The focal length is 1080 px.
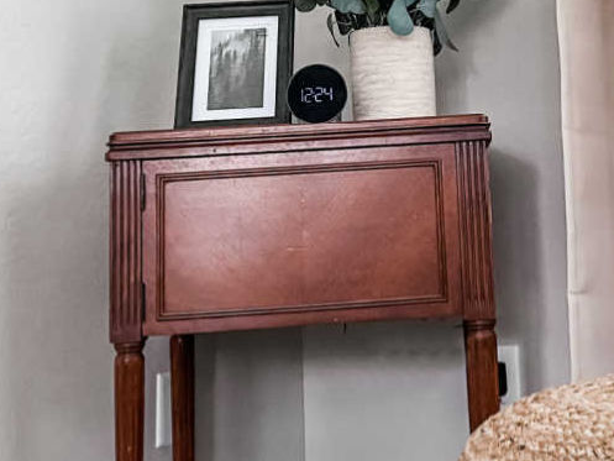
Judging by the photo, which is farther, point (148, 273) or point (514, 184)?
point (514, 184)

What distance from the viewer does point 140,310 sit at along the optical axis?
151cm

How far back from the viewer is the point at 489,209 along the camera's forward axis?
4.89ft

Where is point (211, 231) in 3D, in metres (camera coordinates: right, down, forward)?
(-0.13, 0.00, 1.52)

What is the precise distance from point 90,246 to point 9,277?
143 mm

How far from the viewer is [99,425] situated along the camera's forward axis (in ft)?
5.80

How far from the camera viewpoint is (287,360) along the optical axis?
2.05 m

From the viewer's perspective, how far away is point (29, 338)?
1.69 meters

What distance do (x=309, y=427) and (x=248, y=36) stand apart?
77cm

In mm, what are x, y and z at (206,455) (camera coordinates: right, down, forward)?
(-162, 374, 1911)

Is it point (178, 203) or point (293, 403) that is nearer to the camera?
point (178, 203)

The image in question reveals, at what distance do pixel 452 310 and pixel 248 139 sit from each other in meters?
0.37

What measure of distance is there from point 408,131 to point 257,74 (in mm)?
295

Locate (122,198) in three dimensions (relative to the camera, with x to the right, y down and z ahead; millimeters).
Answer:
(-247, -47, 1529)

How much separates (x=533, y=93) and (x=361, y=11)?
371mm

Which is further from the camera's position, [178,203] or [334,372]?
[334,372]

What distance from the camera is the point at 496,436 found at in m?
1.13

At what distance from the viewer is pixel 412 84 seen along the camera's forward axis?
1654mm

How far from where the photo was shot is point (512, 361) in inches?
71.5

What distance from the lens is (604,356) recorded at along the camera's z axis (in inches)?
62.9

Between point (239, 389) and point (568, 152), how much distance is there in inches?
29.0
